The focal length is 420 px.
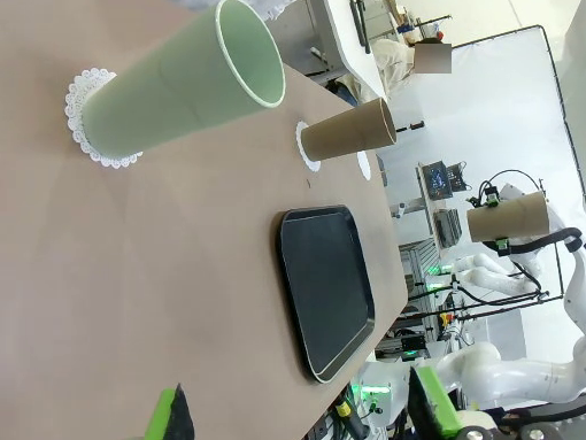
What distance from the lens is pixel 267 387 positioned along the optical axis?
472mm

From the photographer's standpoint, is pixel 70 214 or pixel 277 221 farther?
pixel 277 221

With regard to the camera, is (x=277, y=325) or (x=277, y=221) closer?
(x=277, y=325)

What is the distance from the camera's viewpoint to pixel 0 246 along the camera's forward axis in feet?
0.755

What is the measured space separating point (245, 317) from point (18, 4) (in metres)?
0.400

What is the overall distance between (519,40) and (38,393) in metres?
4.200

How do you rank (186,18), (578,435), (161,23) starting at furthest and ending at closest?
1. (578,435)
2. (186,18)
3. (161,23)

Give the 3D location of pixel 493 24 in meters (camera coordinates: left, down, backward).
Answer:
(-2.226, -2.209, -3.949)

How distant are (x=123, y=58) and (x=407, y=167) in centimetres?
346.1

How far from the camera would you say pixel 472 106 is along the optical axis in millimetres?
3406

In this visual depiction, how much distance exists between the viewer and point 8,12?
251 millimetres

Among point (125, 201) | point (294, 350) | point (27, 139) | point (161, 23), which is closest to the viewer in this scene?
point (27, 139)

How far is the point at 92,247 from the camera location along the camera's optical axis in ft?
0.994

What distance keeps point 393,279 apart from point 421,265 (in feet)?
5.574

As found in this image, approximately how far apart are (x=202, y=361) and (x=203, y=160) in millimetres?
221

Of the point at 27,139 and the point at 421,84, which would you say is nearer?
the point at 27,139

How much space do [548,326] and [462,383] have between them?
107.76 inches

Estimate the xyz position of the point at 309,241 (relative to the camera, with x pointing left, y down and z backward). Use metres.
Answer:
(-0.027, 0.035, -0.667)

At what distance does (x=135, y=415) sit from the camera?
295 mm

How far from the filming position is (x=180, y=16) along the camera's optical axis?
1.560ft

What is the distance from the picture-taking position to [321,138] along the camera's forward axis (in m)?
0.733

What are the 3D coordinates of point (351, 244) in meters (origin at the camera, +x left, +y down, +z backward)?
(-0.118, 0.049, -0.842)

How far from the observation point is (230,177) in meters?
0.508
